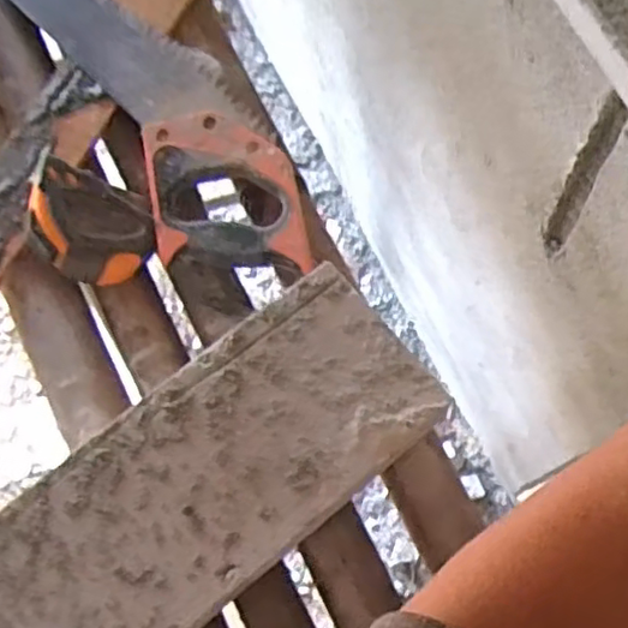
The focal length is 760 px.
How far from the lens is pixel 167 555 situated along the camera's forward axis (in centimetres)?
49.5

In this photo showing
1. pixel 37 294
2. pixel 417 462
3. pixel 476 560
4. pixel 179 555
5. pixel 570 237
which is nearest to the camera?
pixel 476 560

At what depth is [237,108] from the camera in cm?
63.1

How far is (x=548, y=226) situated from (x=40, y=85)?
1.938 feet

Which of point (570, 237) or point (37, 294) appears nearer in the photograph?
point (37, 294)

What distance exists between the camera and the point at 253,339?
527 millimetres

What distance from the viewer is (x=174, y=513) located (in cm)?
50.1

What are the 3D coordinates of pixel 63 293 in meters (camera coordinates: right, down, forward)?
(-0.192, -0.014, 0.635)

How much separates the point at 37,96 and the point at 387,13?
713mm

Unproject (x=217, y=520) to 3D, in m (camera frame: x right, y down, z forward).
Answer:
(-0.060, 0.135, 0.506)

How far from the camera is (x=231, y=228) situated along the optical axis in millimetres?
611

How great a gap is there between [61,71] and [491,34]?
457 mm

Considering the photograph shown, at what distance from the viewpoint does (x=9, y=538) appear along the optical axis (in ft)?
1.650

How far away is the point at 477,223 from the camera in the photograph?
1265 millimetres

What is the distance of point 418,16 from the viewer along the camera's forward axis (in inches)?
42.25

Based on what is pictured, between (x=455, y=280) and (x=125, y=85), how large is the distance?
1.013 meters

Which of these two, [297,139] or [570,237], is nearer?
[570,237]

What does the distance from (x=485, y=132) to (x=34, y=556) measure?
2.543 ft

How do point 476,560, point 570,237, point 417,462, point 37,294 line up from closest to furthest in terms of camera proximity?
point 476,560, point 417,462, point 37,294, point 570,237

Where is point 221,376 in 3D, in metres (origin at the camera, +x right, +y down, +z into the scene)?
(-0.059, 0.042, 0.520)

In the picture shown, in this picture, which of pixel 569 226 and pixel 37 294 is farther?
pixel 569 226

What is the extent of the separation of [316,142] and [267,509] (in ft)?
6.976

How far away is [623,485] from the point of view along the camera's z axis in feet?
0.935
